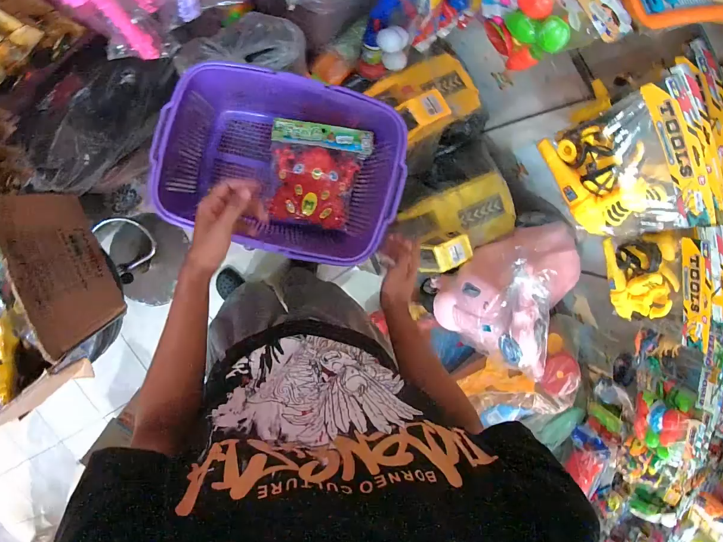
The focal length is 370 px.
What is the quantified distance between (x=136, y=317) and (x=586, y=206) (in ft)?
5.119

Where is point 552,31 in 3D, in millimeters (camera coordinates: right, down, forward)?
(324, -367, 430)

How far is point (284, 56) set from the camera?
2.286 feet

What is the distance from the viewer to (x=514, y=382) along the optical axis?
1075 millimetres

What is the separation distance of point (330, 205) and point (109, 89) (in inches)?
25.70

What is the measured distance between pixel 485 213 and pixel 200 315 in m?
0.911

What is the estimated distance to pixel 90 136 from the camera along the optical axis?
28.61 inches

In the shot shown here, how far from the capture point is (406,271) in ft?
1.989

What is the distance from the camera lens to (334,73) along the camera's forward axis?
101.1 cm

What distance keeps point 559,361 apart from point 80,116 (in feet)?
4.836

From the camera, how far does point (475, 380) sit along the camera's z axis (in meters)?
1.104

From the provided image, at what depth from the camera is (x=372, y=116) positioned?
0.613 m

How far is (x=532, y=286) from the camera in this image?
81.4 centimetres

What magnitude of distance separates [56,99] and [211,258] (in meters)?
0.739

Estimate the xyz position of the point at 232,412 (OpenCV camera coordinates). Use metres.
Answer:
(-0.130, 0.149, 0.346)

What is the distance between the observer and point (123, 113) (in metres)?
0.758

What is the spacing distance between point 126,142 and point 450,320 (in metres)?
1.086

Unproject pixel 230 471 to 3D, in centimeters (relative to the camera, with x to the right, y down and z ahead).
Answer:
(-8.7, 14.4, 22.3)
